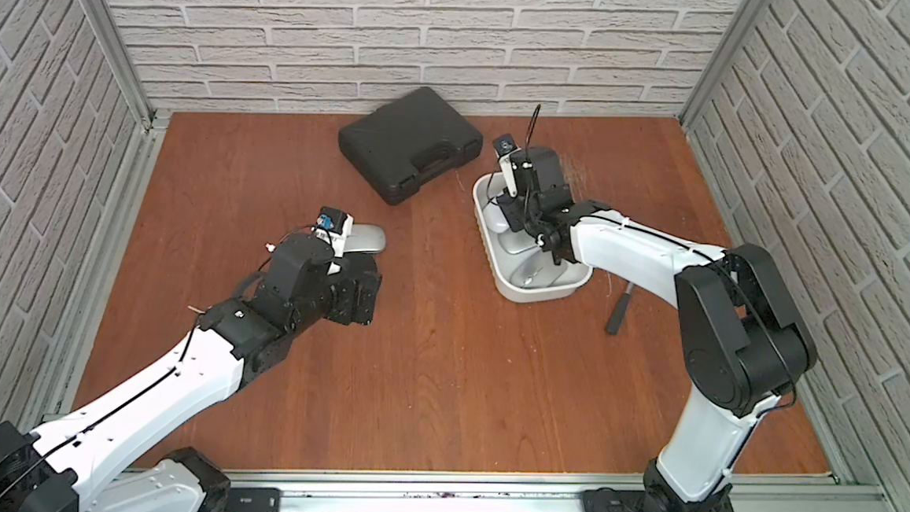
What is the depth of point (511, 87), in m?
1.219
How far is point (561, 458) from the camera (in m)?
0.811
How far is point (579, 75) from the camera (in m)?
1.196
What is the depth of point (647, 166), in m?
1.155
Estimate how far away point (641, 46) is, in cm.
113.1
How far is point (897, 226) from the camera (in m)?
0.751
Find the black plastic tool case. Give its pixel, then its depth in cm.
(399, 146), 111.2 cm
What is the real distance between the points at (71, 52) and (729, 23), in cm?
120.3
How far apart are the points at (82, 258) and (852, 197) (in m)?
1.256
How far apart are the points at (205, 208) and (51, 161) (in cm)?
26.7
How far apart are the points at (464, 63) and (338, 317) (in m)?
0.626
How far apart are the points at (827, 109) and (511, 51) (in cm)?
52.7
